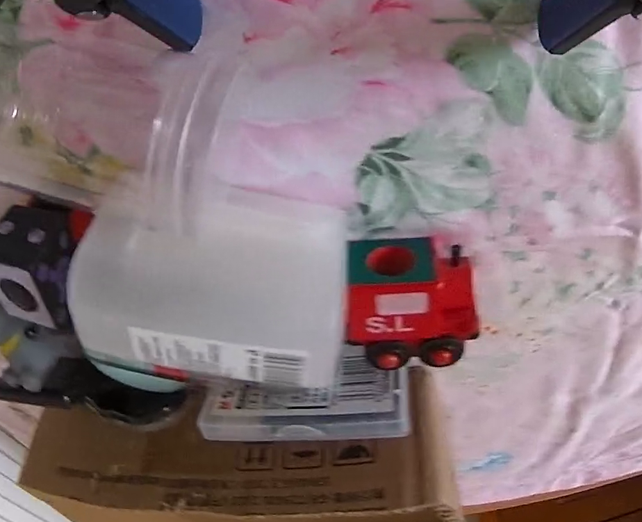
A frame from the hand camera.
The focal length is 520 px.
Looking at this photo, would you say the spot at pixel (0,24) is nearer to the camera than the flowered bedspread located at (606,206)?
yes
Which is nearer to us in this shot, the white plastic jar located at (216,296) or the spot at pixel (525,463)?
the white plastic jar located at (216,296)
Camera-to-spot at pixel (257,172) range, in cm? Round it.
approx. 18 centimeters
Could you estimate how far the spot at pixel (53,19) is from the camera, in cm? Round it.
approx. 14 centimeters
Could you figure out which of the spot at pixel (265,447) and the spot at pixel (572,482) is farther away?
the spot at pixel (572,482)
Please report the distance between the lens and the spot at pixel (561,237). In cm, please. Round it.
approx. 19 centimeters
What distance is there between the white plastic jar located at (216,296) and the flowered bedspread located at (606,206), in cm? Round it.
approx. 15 centimeters
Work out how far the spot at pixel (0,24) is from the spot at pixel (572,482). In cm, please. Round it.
approx. 48 centimeters
